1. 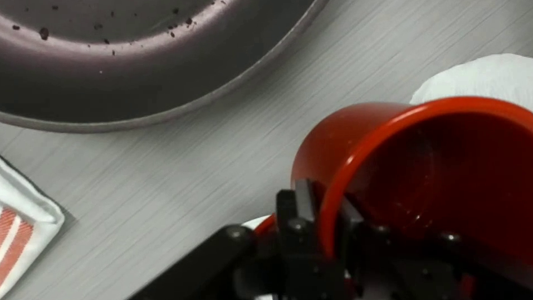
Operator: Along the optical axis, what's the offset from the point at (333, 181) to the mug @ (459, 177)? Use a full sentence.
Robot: Along the optical axis, the mug @ (459, 177) is offset behind the point at (333, 181) by 68 millimetres.
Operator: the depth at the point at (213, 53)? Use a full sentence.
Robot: The point at (213, 53) has a depth from the camera of 259 millimetres.
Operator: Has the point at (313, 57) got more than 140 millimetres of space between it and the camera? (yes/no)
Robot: Yes
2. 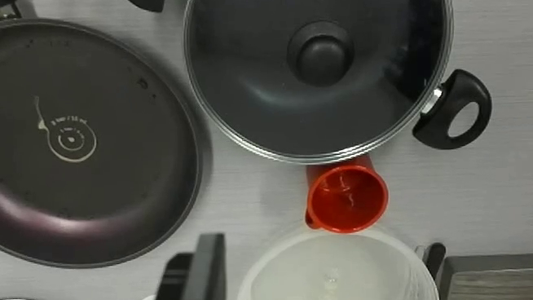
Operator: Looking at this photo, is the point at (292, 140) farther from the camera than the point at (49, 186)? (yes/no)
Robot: No
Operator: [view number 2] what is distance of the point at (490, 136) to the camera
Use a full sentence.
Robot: In camera coordinates, the point at (490, 136) has a depth of 722 millimetres.
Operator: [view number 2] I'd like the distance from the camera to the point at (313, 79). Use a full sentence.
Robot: The camera sees the point at (313, 79) at a depth of 526 millimetres.
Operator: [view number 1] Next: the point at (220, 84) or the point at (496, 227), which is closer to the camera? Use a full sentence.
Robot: Looking at the point at (220, 84) and the point at (496, 227), the camera sits closer to the point at (496, 227).
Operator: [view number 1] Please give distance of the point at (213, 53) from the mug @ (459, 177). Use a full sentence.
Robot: Measured point to point, the point at (213, 53) and the mug @ (459, 177) are 157 millimetres apart.
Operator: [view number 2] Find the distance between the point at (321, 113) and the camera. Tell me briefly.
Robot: The depth at the point at (321, 113) is 676 millimetres.
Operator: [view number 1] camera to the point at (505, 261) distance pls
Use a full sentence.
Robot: The point at (505, 261) has a depth from the camera of 117 millimetres.
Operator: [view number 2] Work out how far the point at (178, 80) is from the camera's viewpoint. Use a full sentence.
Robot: Measured from the camera, the point at (178, 80) is 681 millimetres away.
